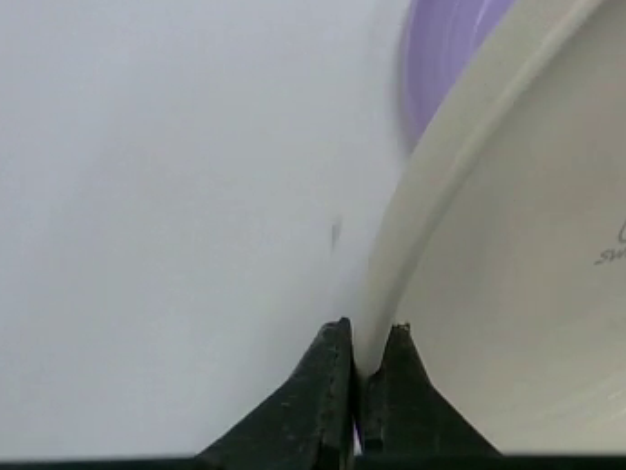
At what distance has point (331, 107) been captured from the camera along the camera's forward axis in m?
0.356

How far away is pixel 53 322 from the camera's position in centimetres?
40.4

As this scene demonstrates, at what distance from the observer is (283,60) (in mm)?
357

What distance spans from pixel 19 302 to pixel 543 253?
328mm

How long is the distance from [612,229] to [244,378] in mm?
261

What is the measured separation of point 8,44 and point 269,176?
149 mm

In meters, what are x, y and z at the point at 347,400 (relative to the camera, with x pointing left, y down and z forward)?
(-0.006, 0.026, 0.112)

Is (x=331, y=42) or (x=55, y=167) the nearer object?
(x=331, y=42)

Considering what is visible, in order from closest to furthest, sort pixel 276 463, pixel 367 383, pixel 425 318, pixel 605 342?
1. pixel 276 463
2. pixel 367 383
3. pixel 425 318
4. pixel 605 342

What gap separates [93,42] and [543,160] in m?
0.296

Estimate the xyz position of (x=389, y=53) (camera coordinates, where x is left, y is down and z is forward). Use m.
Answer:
(-0.037, -0.088, 0.346)

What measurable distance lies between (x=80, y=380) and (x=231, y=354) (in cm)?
8.7

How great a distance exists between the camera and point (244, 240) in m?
0.375

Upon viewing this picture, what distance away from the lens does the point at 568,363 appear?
0.618 ft

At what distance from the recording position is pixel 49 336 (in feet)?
1.331

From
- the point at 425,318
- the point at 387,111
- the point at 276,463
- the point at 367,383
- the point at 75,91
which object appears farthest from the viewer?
the point at 75,91

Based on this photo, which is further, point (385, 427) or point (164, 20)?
point (164, 20)

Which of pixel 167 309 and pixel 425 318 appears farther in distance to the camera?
pixel 167 309

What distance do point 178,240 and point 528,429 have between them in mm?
238

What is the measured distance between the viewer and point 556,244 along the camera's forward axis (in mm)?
157

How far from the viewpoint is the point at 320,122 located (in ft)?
1.174

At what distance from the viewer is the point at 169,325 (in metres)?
0.391

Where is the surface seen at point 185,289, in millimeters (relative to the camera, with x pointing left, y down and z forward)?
(66, 29, 386)
